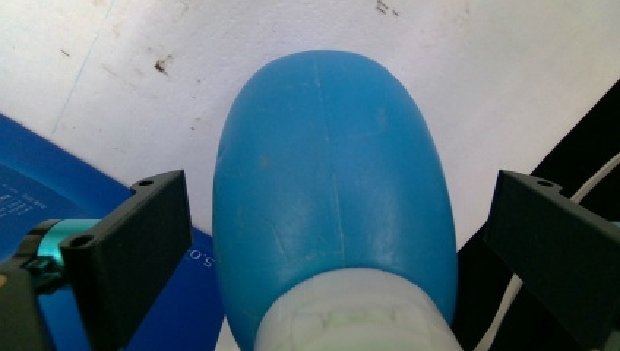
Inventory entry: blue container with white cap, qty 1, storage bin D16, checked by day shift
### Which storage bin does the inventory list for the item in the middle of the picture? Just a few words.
Bin D16

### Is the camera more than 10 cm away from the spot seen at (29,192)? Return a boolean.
True

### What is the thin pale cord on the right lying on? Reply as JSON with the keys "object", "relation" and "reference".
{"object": "thin pale cord", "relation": "on", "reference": "black surface"}

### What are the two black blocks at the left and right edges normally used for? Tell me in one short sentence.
They are normally used to close on an object and hold it.

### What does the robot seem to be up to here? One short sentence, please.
It seems to be lining up to grasp a blue bottle-like object.

